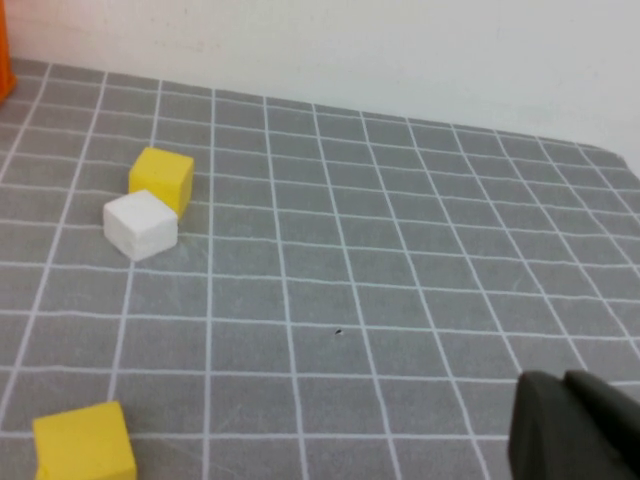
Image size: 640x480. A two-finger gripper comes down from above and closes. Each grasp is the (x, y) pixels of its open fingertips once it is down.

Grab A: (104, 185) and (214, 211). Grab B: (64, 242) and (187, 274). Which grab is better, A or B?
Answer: A

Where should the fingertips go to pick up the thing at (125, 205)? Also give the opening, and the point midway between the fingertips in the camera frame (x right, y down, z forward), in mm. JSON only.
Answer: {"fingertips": [[119, 195], [187, 218]], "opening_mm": 49, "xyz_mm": [-112, -32, 415]}

